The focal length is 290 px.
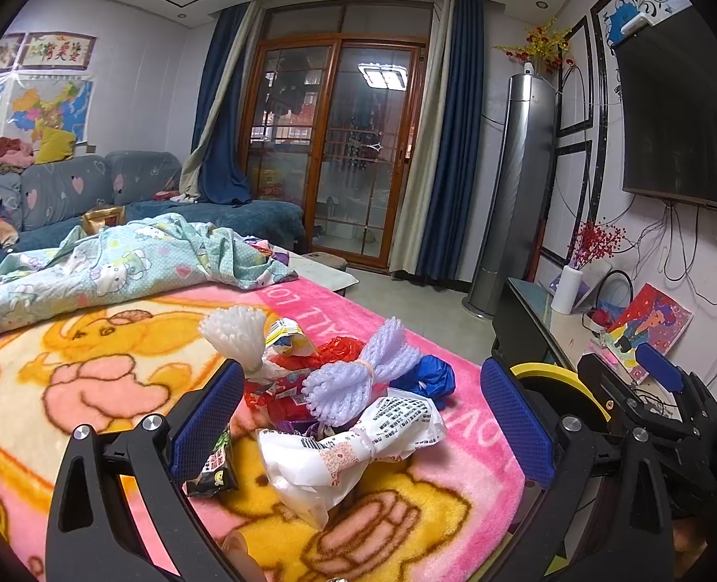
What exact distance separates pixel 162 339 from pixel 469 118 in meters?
2.279

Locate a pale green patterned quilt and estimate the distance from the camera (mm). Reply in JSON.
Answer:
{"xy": [124, 263], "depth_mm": 401}

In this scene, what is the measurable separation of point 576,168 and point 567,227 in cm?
39.1

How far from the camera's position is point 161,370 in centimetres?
28.0

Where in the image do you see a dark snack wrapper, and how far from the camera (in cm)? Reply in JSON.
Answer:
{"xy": [216, 469], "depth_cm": 17.2}

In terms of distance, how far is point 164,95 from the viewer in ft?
7.136

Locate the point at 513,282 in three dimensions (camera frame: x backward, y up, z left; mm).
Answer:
(-1329, 42, -791)

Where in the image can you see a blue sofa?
[68,188]

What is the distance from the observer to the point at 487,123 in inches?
72.70

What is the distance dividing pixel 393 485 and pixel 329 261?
1713 mm

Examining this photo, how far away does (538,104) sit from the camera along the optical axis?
1381mm

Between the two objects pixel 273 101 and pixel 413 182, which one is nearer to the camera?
pixel 413 182

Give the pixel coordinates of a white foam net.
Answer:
(235,336)

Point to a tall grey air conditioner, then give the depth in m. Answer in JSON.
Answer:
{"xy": [515, 192], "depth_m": 1.633}

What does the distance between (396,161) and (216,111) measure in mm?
1699

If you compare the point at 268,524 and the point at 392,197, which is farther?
the point at 392,197

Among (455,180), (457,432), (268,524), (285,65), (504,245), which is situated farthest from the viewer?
(285,65)

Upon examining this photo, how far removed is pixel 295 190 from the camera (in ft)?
8.553

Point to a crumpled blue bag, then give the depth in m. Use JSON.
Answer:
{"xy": [430, 376], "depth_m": 0.305}

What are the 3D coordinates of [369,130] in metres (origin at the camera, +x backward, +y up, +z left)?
(-2.310, 1.437, -0.101)

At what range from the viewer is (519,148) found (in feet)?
5.046

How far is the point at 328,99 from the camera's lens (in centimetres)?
219.8

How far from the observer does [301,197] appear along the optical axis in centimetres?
261.0
